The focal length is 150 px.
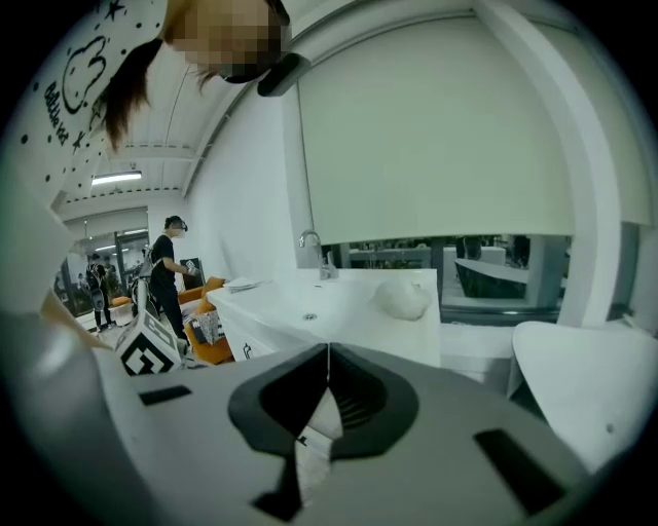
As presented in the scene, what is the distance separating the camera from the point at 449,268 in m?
0.935

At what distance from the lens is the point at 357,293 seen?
0.609 meters

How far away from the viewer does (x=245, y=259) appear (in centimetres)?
137.4

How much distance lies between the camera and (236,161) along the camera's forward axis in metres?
1.214

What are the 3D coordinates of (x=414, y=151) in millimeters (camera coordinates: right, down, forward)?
(433, -584, 650)

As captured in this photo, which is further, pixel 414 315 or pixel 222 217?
pixel 222 217

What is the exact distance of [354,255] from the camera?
126.4 centimetres

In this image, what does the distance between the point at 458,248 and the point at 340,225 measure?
79.7 cm

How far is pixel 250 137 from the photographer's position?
105.1 centimetres

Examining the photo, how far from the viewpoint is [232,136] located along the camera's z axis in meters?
1.220

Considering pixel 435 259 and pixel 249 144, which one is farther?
pixel 249 144

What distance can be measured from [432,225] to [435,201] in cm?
12.0

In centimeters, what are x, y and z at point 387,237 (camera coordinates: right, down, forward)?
(31.1, -14.4, 83.5)

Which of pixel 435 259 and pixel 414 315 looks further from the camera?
pixel 435 259

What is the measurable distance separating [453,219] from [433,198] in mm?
144

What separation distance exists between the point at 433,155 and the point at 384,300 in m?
0.763

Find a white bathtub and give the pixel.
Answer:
[586,380]

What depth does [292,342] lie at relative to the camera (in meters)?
0.318
